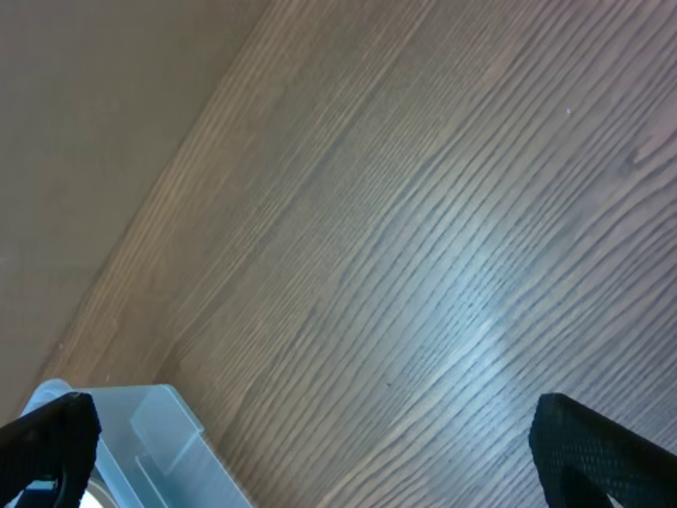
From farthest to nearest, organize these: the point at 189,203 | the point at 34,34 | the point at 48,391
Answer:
the point at 189,203 → the point at 48,391 → the point at 34,34

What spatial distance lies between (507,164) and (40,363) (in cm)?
60.5

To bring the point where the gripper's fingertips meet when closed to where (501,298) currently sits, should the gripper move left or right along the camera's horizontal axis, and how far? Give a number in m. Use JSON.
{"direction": "right", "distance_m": 0.131}

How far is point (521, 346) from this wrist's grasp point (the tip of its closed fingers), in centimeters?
29.5

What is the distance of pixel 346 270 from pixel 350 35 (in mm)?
221

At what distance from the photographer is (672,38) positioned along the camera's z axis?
1.075 ft

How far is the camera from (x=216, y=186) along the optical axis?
48.5 cm

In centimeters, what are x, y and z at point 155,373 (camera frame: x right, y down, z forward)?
(-20.5, 13.3, 49.9)

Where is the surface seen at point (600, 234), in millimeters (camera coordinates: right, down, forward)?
(185, -14, 335)

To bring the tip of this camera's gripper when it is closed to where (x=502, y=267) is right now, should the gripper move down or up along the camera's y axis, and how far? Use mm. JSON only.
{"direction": "up", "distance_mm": 24}

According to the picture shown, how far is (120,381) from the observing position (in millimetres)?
522

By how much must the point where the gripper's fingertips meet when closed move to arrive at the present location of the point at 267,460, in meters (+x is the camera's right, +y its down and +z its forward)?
(-0.062, 0.162, 0.337)

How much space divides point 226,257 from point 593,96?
34.9 centimetres

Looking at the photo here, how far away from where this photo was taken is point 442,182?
385mm

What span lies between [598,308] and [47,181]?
494 mm

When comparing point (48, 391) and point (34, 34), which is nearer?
point (34, 34)

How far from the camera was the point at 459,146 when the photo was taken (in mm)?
382

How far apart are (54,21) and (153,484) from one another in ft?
1.451

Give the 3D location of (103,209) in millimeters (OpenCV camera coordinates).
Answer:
(-266, -50, 499)

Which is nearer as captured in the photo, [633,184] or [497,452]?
[633,184]

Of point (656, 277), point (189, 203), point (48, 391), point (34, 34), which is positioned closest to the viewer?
point (656, 277)

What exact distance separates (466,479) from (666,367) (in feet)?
0.523

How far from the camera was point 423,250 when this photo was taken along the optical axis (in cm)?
38.7

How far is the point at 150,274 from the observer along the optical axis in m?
0.516

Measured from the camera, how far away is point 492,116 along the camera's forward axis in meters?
0.373

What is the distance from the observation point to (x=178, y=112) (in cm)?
48.9

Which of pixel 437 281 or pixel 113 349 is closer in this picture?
pixel 437 281
